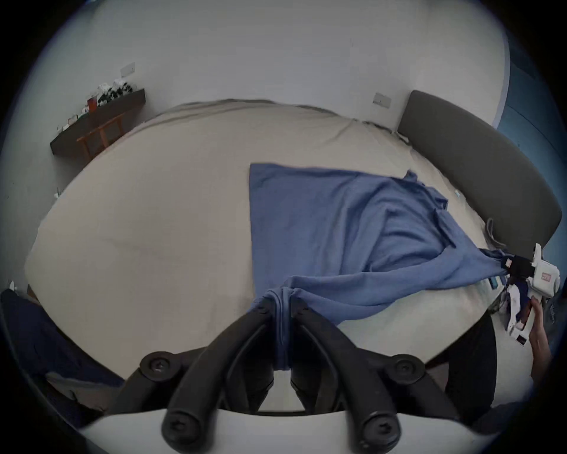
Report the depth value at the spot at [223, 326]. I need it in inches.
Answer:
7 in from the camera.
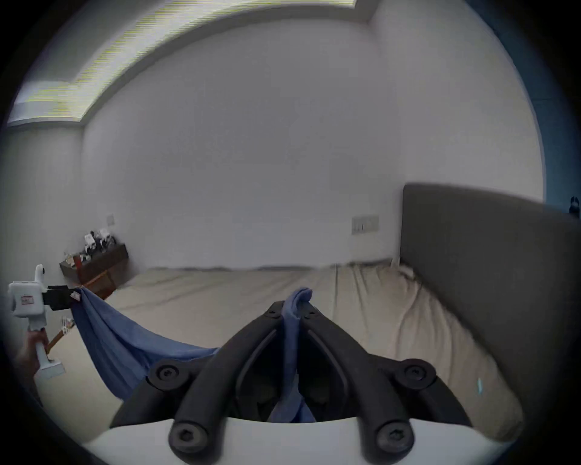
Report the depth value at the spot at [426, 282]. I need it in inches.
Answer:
26 in from the camera.
